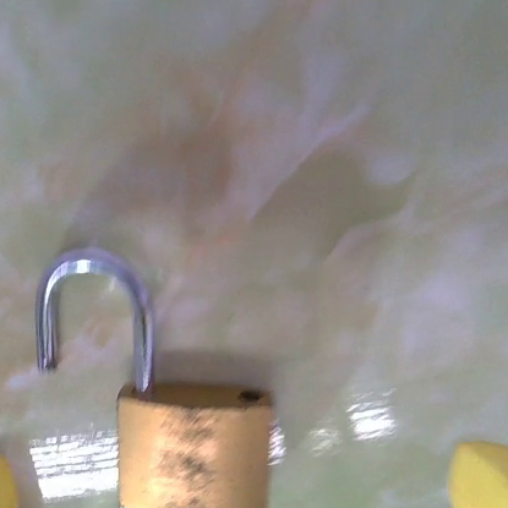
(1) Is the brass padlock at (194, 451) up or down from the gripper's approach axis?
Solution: down
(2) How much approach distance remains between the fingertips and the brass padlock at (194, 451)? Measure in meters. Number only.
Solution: 0.038
